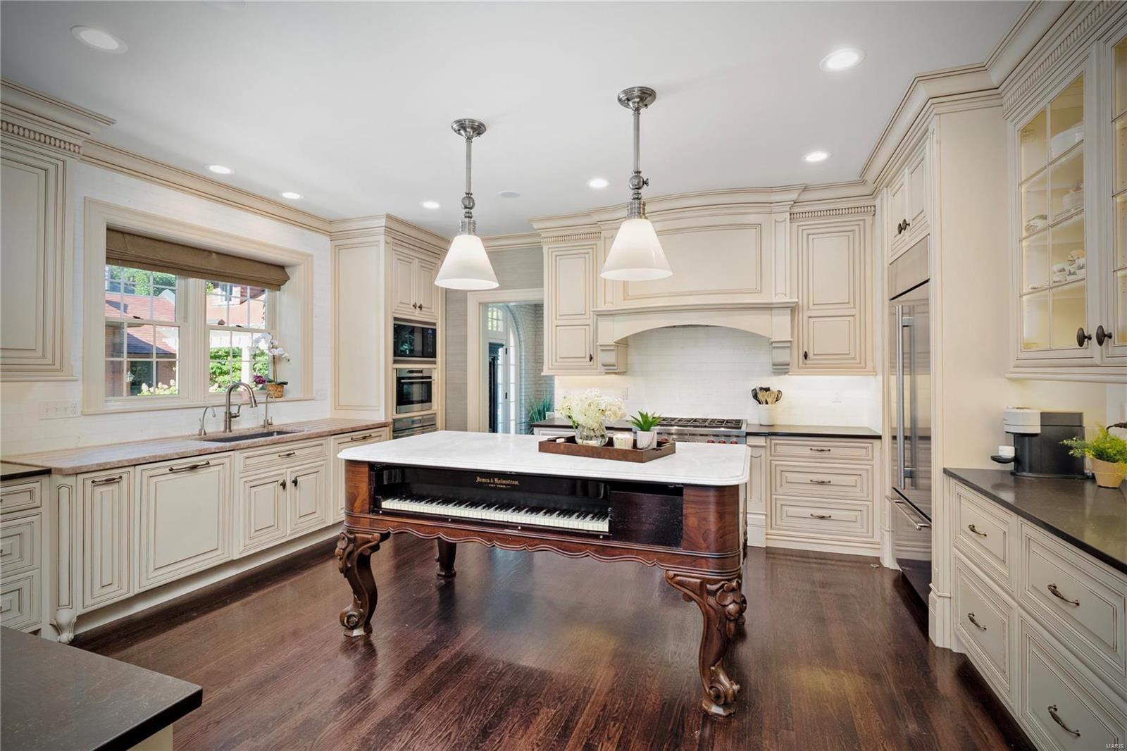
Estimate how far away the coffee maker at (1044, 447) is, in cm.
238.6
